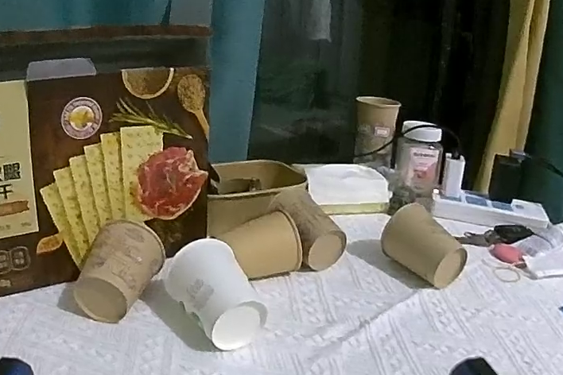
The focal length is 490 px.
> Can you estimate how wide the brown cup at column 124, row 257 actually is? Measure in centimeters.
In reality, the brown cup at column 124, row 257 is 6.2 cm wide.
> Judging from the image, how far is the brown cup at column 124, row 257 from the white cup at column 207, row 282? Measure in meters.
The Euclidean distance from the brown cup at column 124, row 257 to the white cup at column 207, row 282 measures 0.087 m.
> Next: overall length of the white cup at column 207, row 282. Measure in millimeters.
Taking its longest dimension, the white cup at column 207, row 282 measures about 99 mm.
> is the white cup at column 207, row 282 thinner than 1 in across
No.
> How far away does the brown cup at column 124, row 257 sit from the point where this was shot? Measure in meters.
In camera coordinates, the brown cup at column 124, row 257 has a depth of 0.439 m.
